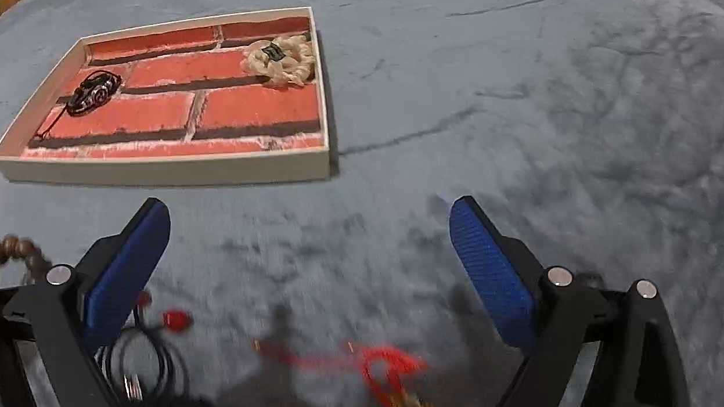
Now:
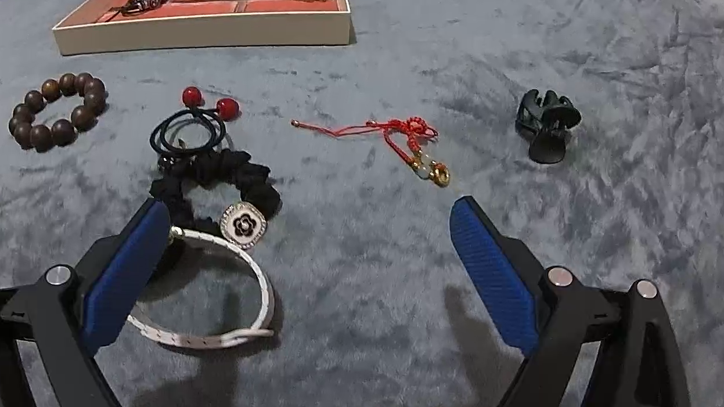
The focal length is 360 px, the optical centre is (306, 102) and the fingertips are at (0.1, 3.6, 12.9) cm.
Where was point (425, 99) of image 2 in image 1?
[423, 294]
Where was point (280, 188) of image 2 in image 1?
out of view
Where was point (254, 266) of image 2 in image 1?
out of view
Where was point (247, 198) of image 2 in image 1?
out of view
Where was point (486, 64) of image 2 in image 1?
[505, 207]
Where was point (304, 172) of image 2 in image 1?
out of view
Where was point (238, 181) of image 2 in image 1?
out of view
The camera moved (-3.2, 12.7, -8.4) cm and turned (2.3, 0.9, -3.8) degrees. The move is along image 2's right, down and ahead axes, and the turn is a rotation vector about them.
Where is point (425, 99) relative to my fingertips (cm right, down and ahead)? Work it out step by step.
Match in image 1: (423, 294)
Lens distortion: too large to triangulate
Estimated depth ≈ 26.3 cm
Right of the camera ≈ 9.1 cm
Down from the camera ≈ -0.3 cm
From the fingertips = (right, down, depth) - fingertips = (9.1, -0.3, 26.3) - (0.1, 3.6, 12.9) = (9.0, -3.9, 13.4) cm
Between the fingers? no
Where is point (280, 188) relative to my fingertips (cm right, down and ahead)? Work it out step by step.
Match in image 1: out of view, so can't triangulate
Estimated depth ≈ 20.2 cm
Right of the camera = (x - centre x) * depth / focal length = (280 - 306) * 20.2 / 360 = -1.5 cm
Down from the camera = (y - centre y) * depth / focal length = (188 - 102) * 20.2 / 360 = 4.8 cm
From the fingertips = (right, down, depth) - fingertips = (-1.5, 4.8, 20.2) - (0.1, 3.6, 12.9) = (-1.6, 1.2, 7.3) cm
Between the fingers? no
